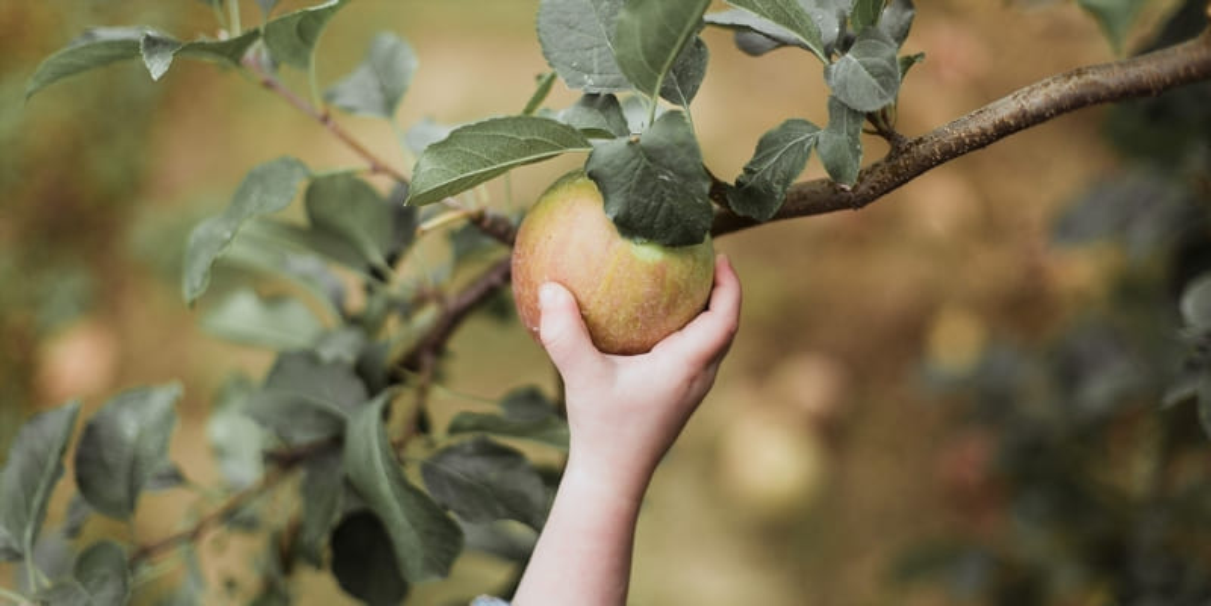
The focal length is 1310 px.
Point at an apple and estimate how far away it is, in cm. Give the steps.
Pixel: (606, 270)
Endpoints: (519, 228), (697, 314)
Apparent size = √((697 - 519)² + (314 - 228)²) = 198 px
Physical size ≈ 6.9 cm
Depth = focal length × physical size / apparent size = 1310 × 6.9 / 198 = 45.7 cm
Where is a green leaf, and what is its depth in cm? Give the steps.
Pixel: (398, 499)
Endpoints: (353, 417), (441, 576)
Apparent size = √((441 - 353)² + (576 - 417)²) = 182 px
Physical size ≈ 7.0 cm
Depth = focal length × physical size / apparent size = 1310 × 7.0 / 182 = 50.4 cm
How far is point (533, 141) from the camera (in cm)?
43.6
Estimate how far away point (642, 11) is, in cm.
40.1
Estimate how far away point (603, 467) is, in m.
0.476
